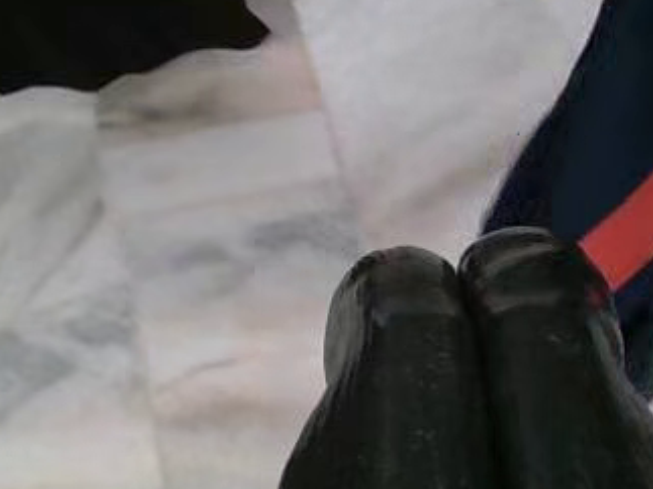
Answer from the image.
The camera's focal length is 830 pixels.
Input: Depth of pixel x=520, y=21 from the viewer?
Output: That's 101.5 cm.
Input: Which one is closer to the lens, pixel x=548, y=390 or pixel x=172, y=83, in this image?
Output: The closer one is pixel x=548, y=390.
Input: how far apart pixel x=465, y=453 and pixel x=277, y=156
Output: Roughly 93.9 cm in a straight line.
Input: Need depth of pixel x=277, y=156 from the camera.
Output: It's roughly 99.0 cm from the lens.
Input: Please report the distance between the lens and pixel x=465, y=453.
Output: Roughly 6.2 cm.
Input: How far from the camera would you say pixel x=601, y=320 is?
Output: Depth: 7.3 cm.
Input: What's the distance to pixel x=470, y=300 from the camera position?
Output: 8.1 cm.
Input: How far does pixel x=520, y=21 sit from pixel x=172, y=83?
Output: Somewhere around 45.8 cm.
